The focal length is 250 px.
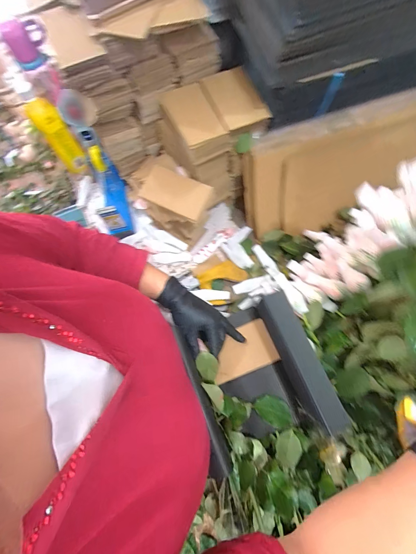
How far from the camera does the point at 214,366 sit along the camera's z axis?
0.42 meters

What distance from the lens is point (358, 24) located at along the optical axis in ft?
1.27

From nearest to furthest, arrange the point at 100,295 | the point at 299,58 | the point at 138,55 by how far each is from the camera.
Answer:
the point at 100,295 → the point at 299,58 → the point at 138,55

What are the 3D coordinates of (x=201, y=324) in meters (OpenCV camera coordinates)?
(-0.011, 0.081, 0.428)

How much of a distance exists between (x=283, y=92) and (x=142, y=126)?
0.998 ft

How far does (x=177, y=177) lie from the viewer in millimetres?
536

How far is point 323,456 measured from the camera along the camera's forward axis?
42.9 cm

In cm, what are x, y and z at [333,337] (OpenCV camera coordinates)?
(21.4, 10.3, 42.7)

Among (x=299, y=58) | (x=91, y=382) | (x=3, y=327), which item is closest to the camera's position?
(x=3, y=327)

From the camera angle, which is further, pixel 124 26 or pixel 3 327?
pixel 124 26

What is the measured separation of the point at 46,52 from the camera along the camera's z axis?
523mm

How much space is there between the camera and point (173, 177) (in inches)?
21.25

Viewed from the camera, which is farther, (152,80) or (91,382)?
(152,80)

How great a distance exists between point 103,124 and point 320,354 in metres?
0.64

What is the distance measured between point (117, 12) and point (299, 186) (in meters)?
0.44

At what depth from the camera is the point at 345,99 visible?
19.70 inches

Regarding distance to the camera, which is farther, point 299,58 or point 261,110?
point 261,110

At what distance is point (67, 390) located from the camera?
20.7 centimetres

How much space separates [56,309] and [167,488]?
0.602ft

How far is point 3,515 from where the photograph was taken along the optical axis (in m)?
0.16

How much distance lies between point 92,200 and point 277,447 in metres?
0.71

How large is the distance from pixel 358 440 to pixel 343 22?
0.66 metres

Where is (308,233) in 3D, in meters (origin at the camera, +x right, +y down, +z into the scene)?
(0.248, -0.107, 0.620)
